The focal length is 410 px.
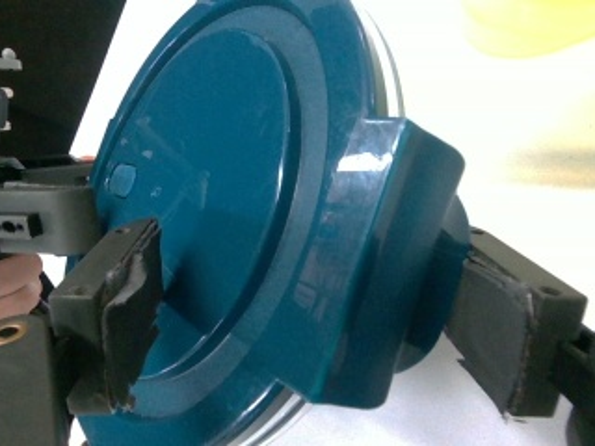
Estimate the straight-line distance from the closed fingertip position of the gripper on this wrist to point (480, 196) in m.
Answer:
0.061

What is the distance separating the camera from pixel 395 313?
68mm

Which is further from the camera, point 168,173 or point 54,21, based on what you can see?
point 54,21

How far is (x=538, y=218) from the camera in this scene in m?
0.116

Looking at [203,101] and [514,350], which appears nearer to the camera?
[514,350]

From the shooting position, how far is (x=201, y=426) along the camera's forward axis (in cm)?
8.4

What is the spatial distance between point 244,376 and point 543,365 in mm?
48

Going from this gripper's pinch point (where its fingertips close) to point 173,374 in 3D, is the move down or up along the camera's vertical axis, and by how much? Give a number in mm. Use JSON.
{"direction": "down", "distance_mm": 25}

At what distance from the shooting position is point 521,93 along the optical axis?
128 mm

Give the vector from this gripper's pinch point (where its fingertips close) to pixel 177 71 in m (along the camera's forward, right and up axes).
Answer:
(0.010, -0.035, 0.054)

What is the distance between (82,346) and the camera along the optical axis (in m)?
0.060

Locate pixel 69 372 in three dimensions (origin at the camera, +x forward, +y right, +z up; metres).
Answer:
(0.058, -0.035, -0.023)

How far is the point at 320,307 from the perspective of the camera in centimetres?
6.9

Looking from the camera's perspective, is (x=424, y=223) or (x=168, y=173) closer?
(x=424, y=223)

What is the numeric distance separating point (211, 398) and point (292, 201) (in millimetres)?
45

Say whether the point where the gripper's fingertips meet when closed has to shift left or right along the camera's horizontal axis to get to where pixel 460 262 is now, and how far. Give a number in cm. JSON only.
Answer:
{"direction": "right", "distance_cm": 3.1}

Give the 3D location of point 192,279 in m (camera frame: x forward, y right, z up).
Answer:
(0.084, -0.022, -0.012)

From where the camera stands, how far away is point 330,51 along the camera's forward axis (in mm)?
75

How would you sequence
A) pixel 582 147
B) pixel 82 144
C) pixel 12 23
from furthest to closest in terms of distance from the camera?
pixel 12 23 → pixel 82 144 → pixel 582 147

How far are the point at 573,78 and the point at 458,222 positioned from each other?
0.075 meters

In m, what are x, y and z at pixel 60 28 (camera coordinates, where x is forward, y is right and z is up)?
(0.958, -0.595, 0.490)

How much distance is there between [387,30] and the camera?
171 mm

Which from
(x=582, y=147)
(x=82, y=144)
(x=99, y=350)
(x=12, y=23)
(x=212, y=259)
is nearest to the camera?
(x=99, y=350)

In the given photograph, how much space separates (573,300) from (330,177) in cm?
4.1

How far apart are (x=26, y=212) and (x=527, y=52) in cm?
14.9

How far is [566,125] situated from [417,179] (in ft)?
0.270

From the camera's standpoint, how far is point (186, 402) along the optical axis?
0.079 metres
